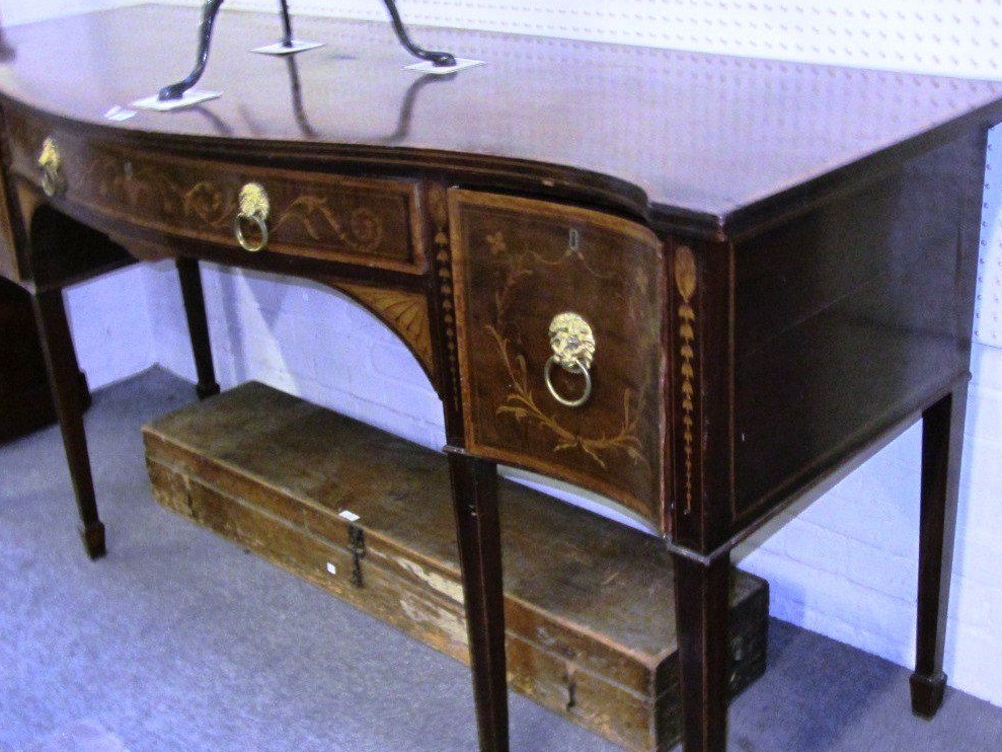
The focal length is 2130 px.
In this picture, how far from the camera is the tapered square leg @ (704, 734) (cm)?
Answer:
266.5
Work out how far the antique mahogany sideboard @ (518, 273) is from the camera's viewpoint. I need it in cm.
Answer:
259.6
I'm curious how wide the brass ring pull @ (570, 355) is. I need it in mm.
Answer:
50
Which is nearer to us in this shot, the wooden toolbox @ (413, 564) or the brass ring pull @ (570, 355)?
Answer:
brass ring pull
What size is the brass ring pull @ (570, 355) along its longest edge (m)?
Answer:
0.114
